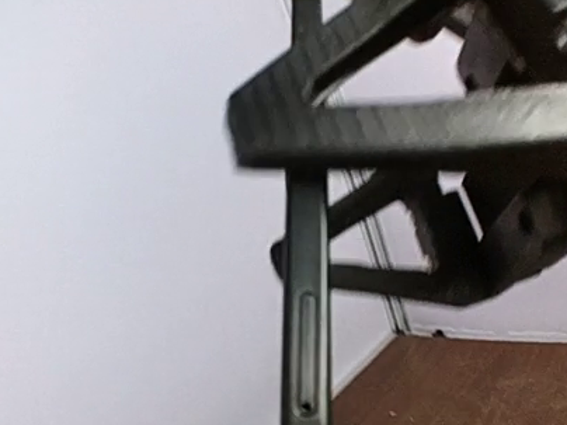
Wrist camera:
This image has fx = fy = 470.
Query: Give the depth of the black phone at (x=306, y=333) relative to the camera. A rough figure will do.
Result: Approximately 7 cm.
Query: How far off is the spot at pixel (x=2, y=191) from whoever took this picture? A rough figure will do.
Result: Approximately 51 cm.
Query: need distance the black phone at (x=306, y=333) to the spot at pixel (x=212, y=101)
A rough figure will do.
Result: Approximately 70 cm.
